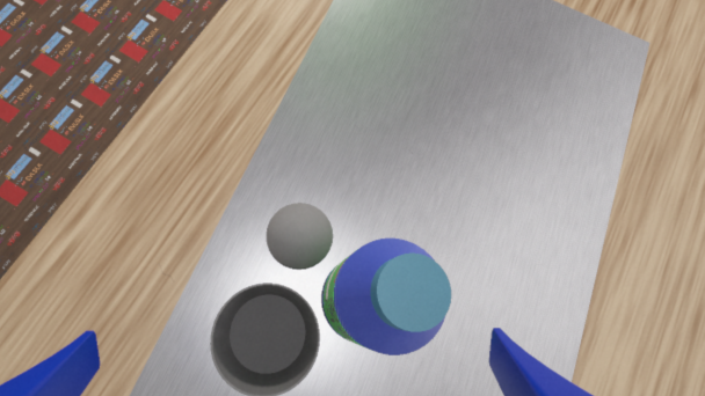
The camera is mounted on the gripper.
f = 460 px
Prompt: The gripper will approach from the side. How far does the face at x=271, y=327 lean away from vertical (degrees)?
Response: 90°

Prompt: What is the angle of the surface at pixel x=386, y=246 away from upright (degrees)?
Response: 31°

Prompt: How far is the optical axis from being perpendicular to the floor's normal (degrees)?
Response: 74°

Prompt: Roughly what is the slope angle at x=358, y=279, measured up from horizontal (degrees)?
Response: 59°

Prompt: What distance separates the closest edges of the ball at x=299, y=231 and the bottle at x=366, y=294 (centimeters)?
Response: 0.8 centimetres

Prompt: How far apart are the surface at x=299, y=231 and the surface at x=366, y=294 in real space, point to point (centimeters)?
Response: 7.2 centimetres

